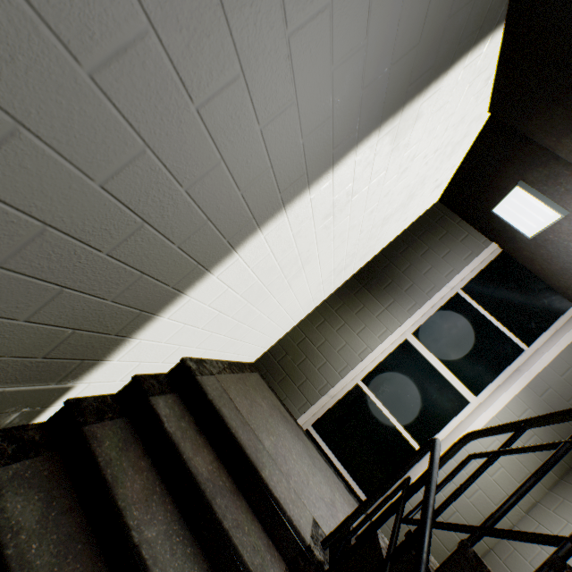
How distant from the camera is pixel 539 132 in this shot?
2.23 m

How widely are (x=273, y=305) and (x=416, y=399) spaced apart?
90.3 inches

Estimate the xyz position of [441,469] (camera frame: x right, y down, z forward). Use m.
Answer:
(1.69, 1.99, 3.11)

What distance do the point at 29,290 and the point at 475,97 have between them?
2842mm

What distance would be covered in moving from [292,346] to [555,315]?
3255 millimetres

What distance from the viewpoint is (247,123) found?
0.93 meters

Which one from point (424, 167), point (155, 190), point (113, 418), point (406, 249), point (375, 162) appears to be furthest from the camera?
point (406, 249)

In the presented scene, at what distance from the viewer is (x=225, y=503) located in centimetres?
155

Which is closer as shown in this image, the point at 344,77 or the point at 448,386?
the point at 344,77

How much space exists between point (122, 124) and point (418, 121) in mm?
1727

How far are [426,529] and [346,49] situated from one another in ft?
6.05

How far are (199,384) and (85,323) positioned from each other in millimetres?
999

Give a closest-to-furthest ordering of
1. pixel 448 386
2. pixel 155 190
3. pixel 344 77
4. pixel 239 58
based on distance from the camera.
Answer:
1. pixel 239 58
2. pixel 155 190
3. pixel 344 77
4. pixel 448 386

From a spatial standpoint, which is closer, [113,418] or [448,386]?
[113,418]

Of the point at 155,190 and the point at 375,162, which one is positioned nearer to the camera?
the point at 155,190

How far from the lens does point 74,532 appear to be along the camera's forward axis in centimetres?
120

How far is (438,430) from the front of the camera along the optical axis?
337cm

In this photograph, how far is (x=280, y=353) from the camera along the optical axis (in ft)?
12.2

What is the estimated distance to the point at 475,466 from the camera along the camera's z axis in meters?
3.07

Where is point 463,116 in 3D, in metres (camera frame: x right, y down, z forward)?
(1.38, -1.31, 2.22)

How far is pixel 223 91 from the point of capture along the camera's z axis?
802 millimetres

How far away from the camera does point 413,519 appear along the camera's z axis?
1.47m

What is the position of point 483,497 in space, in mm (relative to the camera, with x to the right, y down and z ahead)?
(2064, 2204, 2982)
